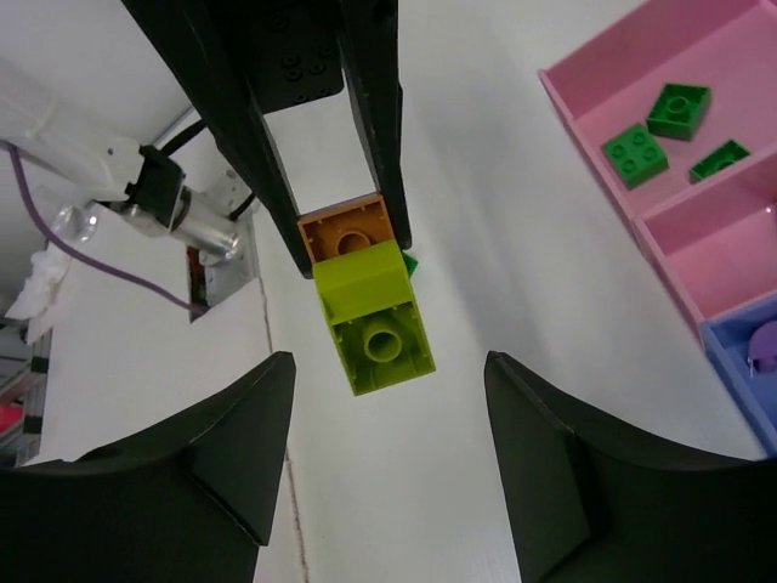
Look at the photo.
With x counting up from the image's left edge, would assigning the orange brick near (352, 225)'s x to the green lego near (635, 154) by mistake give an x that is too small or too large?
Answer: too small
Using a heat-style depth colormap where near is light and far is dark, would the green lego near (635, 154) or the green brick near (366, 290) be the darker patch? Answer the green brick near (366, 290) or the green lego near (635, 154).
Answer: the green lego
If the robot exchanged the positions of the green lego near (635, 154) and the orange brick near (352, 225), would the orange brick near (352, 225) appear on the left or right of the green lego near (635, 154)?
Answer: right
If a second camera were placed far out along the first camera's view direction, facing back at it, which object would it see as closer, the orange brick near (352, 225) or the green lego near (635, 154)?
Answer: the green lego
